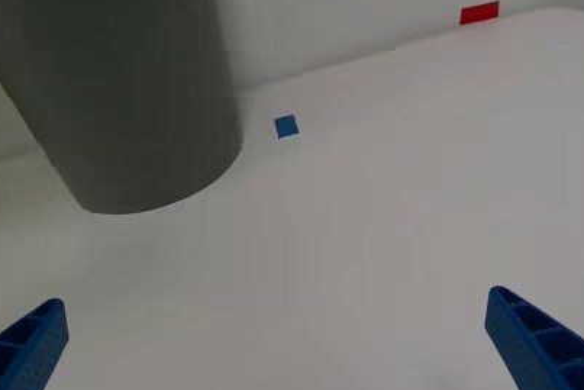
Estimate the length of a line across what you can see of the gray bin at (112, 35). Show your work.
True span: about 16.1 cm
Edges: (3, 84), (217, 23)
Apparent span = sqrt((217 - 3)^2 + (84 - 23)^2) = 223 px
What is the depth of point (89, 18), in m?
0.357
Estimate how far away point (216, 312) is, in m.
0.336
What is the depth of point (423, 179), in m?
0.401
